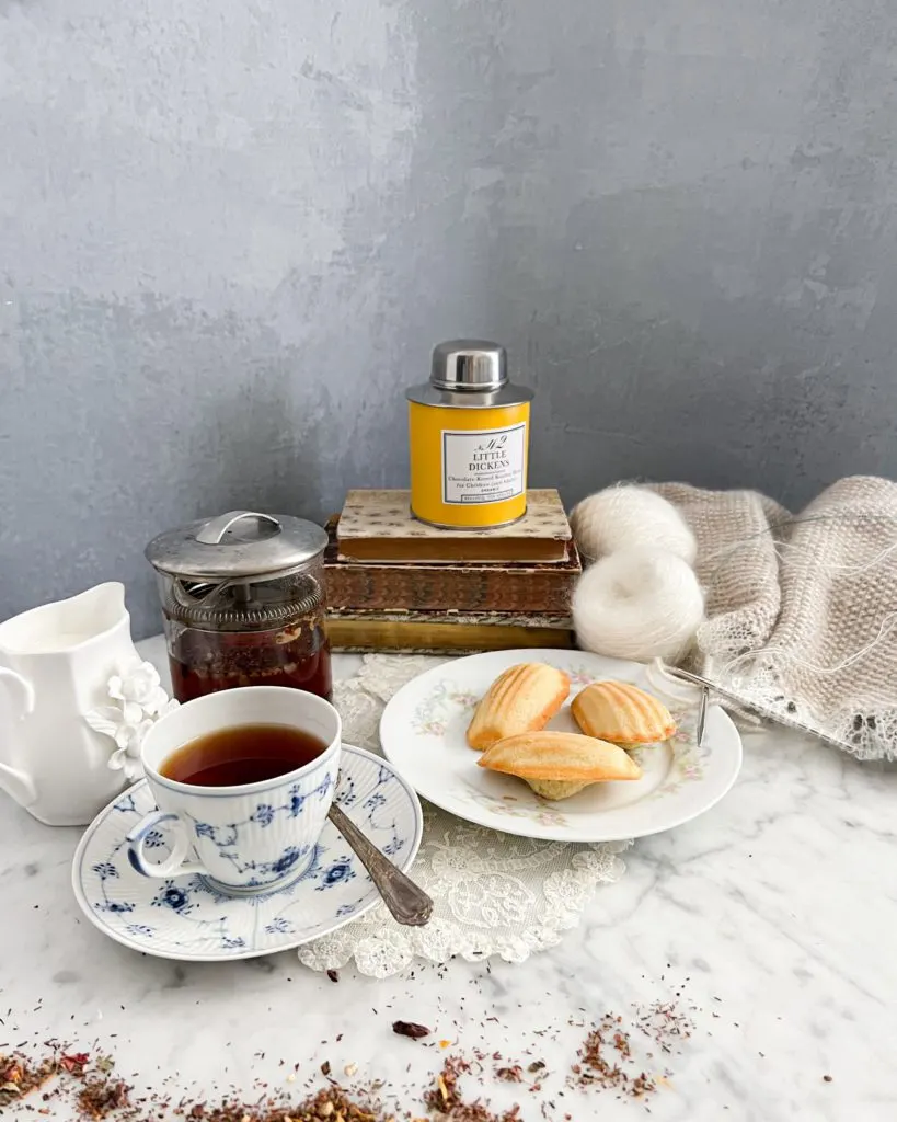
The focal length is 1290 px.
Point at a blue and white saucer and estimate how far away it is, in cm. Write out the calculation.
Location: (253, 916)
Opposite edges: (85, 913), (418, 838)
Apparent size = √((418 − 85)² + (913 − 838)²) = 341 px
Actual size ≈ 15.3 cm
Depth = focal length × actual size ÷ apparent size = 1290 × 15.3 ÷ 341 = 57.9 cm
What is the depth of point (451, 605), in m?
0.801
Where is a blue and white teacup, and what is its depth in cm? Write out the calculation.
Location: (246, 811)
Opposite edges: (169, 877), (321, 699)
Apparent size = √((321 − 169)² + (877 − 699)²) = 234 px
Actual size ≈ 10.3 cm
Depth = focal length × actual size ÷ apparent size = 1290 × 10.3 ÷ 234 = 56.8 cm
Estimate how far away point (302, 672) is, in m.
0.689
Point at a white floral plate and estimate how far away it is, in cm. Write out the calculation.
Location: (508, 798)
Opposite edges: (380, 731), (734, 781)
Apparent size = √((734 − 380)² + (781 − 731)²) = 358 px
Actual size ≈ 18.4 cm
Depth = focal length × actual size ÷ apparent size = 1290 × 18.4 ÷ 358 = 66.3 cm
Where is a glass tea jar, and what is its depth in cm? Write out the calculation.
Location: (244, 603)
Opposite edges: (206, 519), (280, 684)
Apparent size = √((280 − 206)² + (684 − 519)²) = 181 px
Actual size ≈ 9.4 cm
Depth = focal length × actual size ÷ apparent size = 1290 × 9.4 ÷ 181 = 67.0 cm
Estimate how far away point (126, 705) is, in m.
0.631
